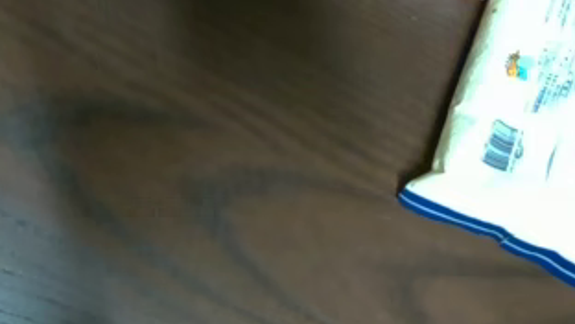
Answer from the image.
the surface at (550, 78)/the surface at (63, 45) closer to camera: The surface at (63, 45).
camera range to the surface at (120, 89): 28.0 centimetres.
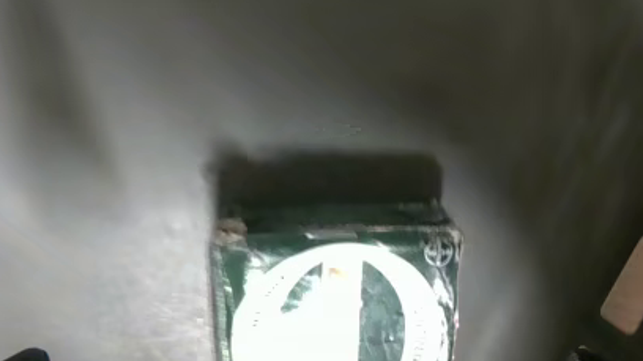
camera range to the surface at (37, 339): 14.7 centimetres.
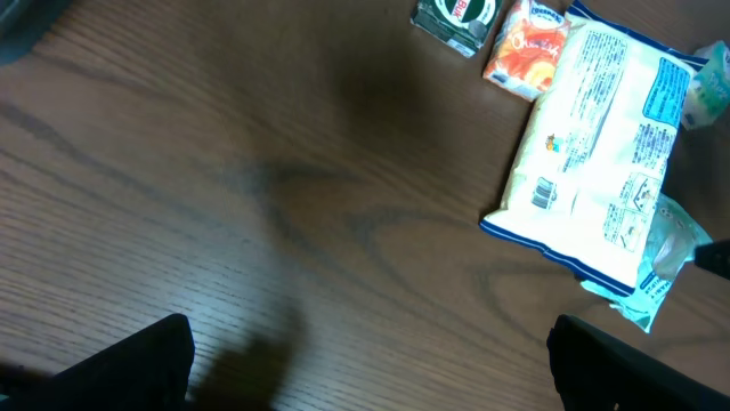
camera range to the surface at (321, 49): 29.5 centimetres.
